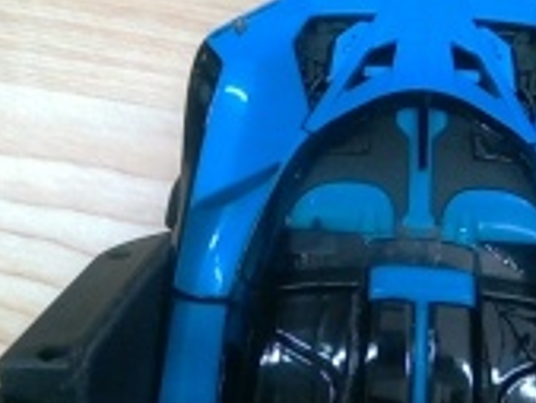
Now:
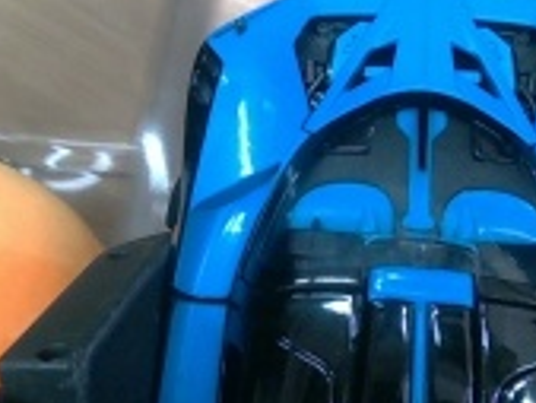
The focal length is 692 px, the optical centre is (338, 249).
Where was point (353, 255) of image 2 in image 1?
moved
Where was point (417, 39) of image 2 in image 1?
moved
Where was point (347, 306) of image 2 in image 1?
moved
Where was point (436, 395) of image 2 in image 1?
moved
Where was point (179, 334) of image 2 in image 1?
moved
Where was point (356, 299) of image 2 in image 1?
moved
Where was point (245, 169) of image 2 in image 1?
moved
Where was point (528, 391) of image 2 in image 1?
moved
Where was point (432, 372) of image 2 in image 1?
moved
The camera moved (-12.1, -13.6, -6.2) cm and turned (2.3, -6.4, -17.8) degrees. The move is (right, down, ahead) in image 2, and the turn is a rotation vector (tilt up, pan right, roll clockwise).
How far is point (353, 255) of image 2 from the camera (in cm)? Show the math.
Same point in image 1: it moved, so can't triangulate
Estimated depth: about 7.8 cm
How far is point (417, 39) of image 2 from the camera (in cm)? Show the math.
Same point in image 1: it moved, so can't triangulate
Estimated depth: about 8.6 cm
